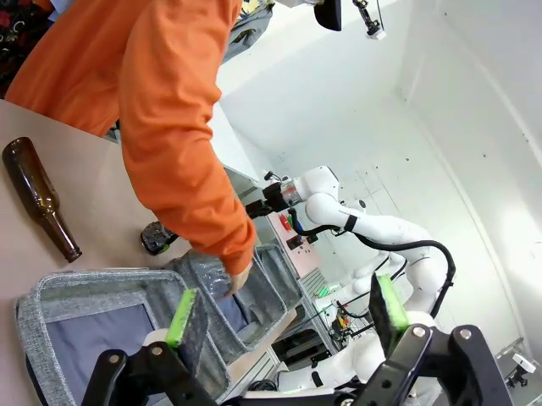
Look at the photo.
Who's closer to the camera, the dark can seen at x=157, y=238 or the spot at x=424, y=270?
dark can seen at x=157, y=238
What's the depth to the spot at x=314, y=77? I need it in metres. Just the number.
2.590
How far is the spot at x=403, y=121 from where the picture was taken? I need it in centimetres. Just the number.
372.3
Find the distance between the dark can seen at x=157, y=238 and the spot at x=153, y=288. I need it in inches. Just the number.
4.4
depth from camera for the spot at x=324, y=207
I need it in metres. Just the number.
0.891
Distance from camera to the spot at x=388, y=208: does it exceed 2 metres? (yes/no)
Yes
